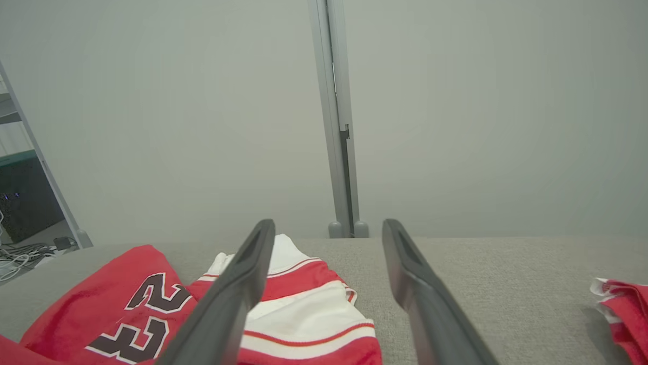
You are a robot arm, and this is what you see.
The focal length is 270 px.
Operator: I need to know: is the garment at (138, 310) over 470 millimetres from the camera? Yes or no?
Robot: No
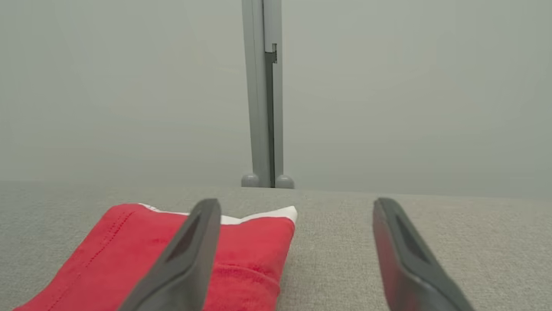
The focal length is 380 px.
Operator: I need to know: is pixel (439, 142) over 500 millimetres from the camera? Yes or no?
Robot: Yes
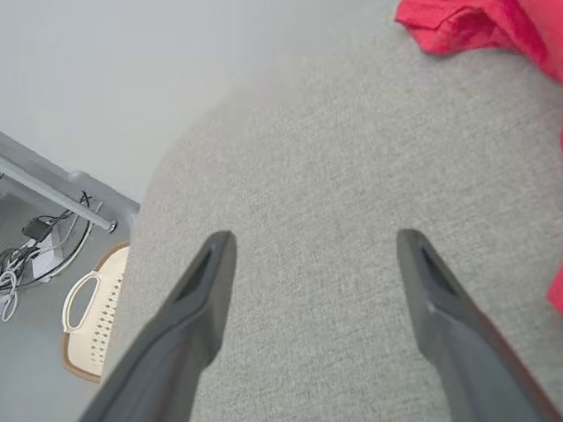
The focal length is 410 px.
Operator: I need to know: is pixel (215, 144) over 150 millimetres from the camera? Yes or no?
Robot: Yes
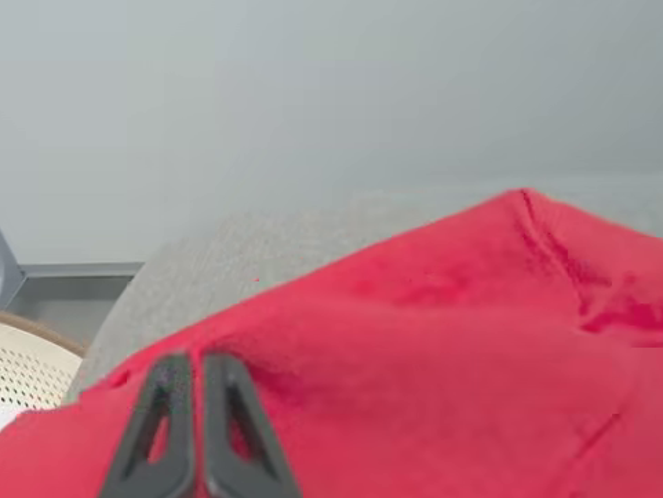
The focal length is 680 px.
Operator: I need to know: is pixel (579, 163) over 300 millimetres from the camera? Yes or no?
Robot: Yes
